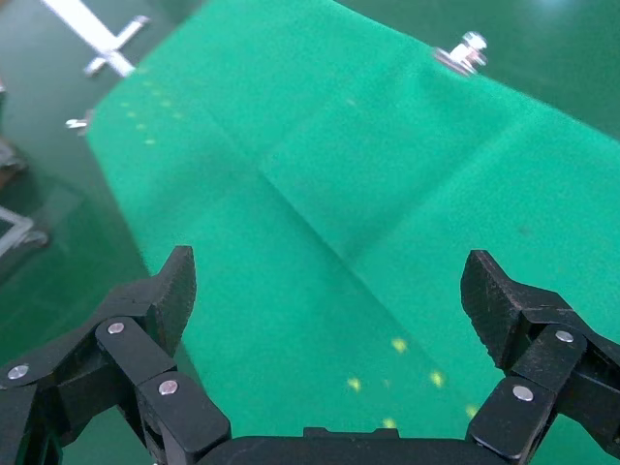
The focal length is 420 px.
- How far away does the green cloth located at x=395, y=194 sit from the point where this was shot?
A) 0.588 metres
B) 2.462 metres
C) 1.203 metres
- A
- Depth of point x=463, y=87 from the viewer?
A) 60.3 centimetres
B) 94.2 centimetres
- A
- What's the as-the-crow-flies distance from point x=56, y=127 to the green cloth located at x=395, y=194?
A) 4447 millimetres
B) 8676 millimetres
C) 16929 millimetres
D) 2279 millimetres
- D
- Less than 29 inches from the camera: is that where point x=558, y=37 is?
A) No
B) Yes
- B
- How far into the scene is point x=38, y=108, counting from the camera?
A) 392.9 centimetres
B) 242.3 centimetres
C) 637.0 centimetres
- B
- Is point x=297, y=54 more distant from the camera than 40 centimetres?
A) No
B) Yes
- B
